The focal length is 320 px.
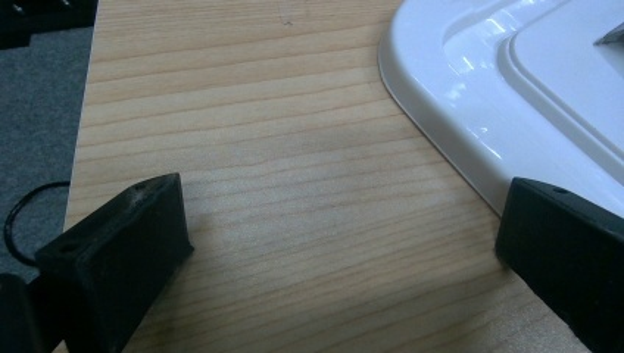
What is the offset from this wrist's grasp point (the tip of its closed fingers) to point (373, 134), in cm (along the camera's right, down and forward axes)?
(1.2, -2.3, 0.2)

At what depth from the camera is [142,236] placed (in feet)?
0.228

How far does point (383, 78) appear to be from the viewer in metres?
0.124

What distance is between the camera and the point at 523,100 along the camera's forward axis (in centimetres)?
11.6

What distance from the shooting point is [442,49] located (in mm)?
114

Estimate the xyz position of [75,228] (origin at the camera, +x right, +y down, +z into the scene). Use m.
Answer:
(-0.047, 0.010, 0.063)

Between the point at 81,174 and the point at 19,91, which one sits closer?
the point at 81,174

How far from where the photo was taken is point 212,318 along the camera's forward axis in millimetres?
91

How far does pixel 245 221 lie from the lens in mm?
103

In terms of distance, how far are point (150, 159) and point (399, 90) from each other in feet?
0.302

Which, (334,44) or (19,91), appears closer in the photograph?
(334,44)

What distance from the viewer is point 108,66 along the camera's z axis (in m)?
0.128

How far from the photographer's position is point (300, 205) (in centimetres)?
10.5

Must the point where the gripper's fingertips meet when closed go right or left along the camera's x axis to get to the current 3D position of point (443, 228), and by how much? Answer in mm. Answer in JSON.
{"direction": "right", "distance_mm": 32}

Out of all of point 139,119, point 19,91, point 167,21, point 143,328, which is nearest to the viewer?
point 143,328

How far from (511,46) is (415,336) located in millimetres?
111

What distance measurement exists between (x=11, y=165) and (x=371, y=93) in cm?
104.0

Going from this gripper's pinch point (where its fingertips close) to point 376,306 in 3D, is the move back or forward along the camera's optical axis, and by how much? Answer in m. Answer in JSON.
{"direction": "back", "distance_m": 0.022}

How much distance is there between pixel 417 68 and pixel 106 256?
0.344 feet

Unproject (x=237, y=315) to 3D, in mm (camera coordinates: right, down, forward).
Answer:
(-21, 40, 91)

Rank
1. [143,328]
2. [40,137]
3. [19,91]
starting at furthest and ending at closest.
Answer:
1. [19,91]
2. [40,137]
3. [143,328]

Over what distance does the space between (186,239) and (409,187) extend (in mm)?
71

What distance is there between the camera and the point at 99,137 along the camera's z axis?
0.115m

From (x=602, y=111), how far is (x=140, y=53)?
175mm

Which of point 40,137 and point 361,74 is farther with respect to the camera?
point 40,137

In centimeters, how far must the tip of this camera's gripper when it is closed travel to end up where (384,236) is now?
2.2

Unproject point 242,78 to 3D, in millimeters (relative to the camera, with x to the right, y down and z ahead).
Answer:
(-28, -39, 126)
